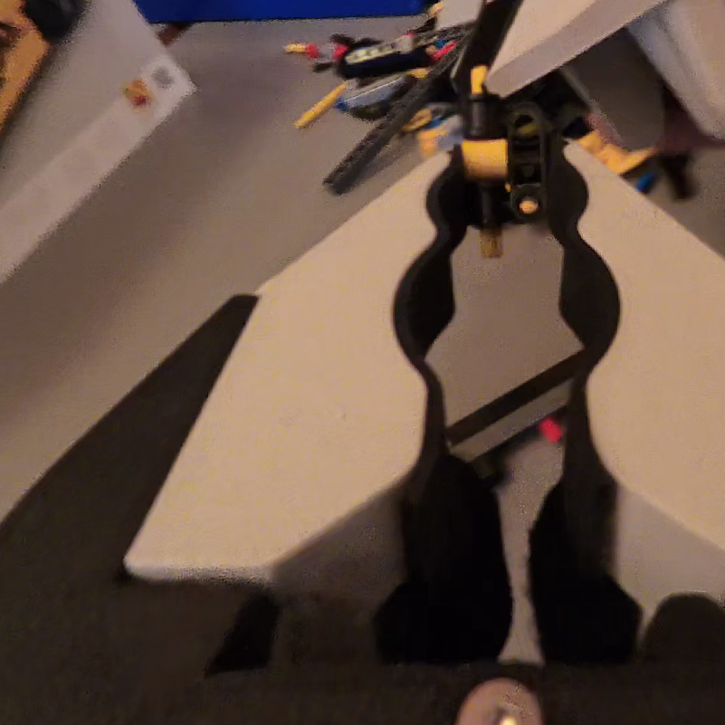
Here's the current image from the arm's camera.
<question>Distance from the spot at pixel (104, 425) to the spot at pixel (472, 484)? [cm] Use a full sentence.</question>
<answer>In the real scene, the spot at pixel (472, 484) and the spot at pixel (104, 425) are separated by 17.5 centimeters, point to point.</answer>
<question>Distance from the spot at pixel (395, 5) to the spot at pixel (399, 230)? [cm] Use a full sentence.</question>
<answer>In the real scene, the spot at pixel (399, 230) and the spot at pixel (395, 5) are separated by 41.9 centimeters, point to point.</answer>
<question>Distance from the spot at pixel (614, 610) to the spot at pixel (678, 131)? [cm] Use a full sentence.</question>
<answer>In the real scene, the spot at pixel (678, 131) and the spot at pixel (614, 610) are separated by 13.8 centimeters, point to point.</answer>
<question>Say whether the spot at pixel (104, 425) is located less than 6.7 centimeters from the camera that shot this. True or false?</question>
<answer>false</answer>
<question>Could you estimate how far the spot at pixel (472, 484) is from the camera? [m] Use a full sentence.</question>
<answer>The spot at pixel (472, 484) sits 0.247 meters from the camera.</answer>
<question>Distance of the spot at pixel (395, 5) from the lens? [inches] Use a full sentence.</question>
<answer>Relative to the camera, the spot at pixel (395, 5) sits at a depth of 18.2 inches.</answer>
